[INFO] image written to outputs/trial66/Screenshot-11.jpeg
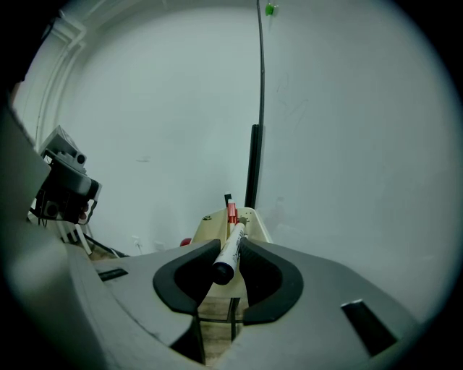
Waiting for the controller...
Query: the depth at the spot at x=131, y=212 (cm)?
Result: 61 cm
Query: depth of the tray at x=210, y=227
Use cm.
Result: 18 cm
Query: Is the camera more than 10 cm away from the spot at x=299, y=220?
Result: No
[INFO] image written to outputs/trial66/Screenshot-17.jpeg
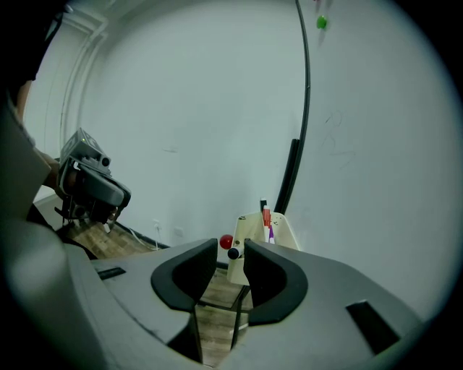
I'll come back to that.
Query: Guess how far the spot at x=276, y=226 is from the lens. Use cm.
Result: 23 cm
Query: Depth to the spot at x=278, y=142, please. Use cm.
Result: 54 cm
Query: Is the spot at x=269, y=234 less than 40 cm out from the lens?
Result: Yes
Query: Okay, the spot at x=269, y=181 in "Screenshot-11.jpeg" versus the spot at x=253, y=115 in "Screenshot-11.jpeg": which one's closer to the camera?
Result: The spot at x=269, y=181 in "Screenshot-11.jpeg"
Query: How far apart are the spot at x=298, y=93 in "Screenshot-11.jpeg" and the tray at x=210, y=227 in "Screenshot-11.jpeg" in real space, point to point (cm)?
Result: 21 cm
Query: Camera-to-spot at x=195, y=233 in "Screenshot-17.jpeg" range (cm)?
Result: 77 cm
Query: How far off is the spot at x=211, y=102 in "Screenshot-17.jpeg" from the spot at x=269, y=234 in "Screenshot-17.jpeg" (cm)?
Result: 68 cm
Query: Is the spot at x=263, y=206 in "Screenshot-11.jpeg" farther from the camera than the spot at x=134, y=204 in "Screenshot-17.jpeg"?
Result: No
